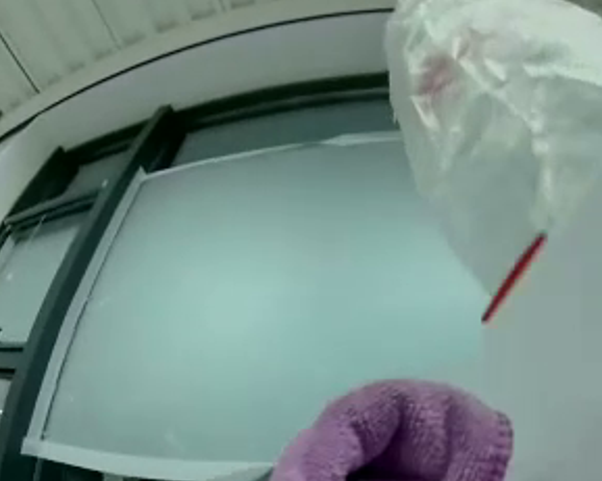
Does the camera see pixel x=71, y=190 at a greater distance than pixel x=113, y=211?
Yes.
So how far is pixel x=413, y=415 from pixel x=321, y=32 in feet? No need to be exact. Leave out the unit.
6
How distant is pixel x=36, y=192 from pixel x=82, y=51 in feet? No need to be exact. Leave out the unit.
3
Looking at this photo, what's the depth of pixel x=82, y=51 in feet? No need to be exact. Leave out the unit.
6
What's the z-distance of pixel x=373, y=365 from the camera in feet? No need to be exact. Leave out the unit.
2
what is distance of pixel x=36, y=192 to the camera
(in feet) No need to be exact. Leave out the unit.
6
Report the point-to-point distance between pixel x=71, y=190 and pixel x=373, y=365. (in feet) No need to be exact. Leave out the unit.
7
